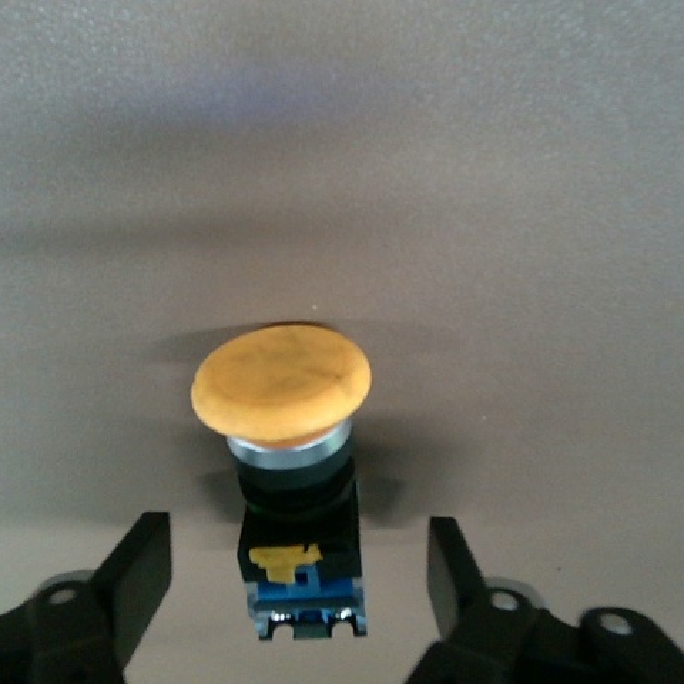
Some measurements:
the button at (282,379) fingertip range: 0.076 metres.
